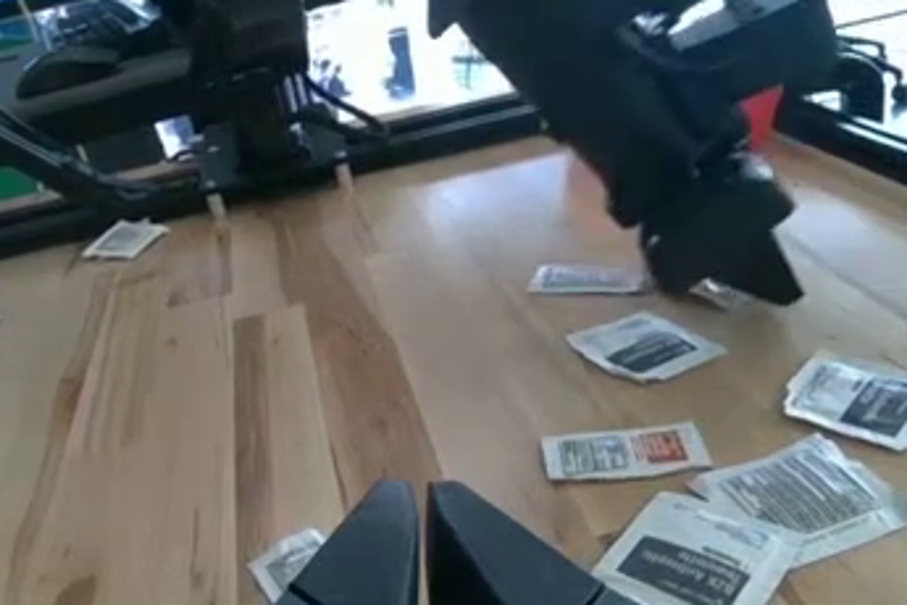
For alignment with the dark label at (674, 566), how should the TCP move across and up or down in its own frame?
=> right 9.7 cm, down 10.6 cm
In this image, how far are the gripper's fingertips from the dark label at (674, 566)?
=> 20.6 cm
